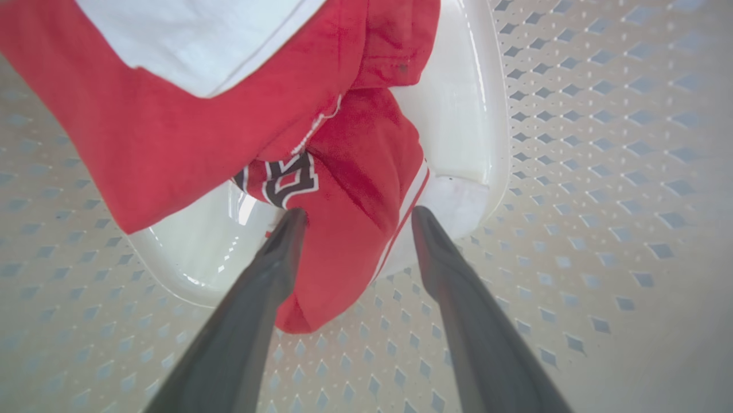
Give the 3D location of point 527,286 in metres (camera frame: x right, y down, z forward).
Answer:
(0.091, 0.045, 0.161)

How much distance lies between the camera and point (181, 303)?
0.189 m

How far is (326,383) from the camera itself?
0.488 feet

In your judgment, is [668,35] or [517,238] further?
[517,238]

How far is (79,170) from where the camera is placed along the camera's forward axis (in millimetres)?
150

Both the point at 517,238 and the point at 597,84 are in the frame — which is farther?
the point at 517,238

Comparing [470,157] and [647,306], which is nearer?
[647,306]

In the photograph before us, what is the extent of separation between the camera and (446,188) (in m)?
0.215

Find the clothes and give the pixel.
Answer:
(172,131)

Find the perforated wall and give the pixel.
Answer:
[572,143]

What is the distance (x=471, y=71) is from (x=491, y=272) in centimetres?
13.6

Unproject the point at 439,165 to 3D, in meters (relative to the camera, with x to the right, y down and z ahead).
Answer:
(0.054, -0.031, 0.213)

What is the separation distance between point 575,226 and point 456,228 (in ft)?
0.257

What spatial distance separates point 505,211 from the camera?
0.672ft

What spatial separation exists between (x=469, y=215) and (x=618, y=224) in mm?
94

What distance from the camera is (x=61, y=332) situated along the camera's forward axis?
12.2 cm

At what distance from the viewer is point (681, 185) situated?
4.32 inches

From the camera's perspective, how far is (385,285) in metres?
0.200

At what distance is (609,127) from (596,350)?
101 mm
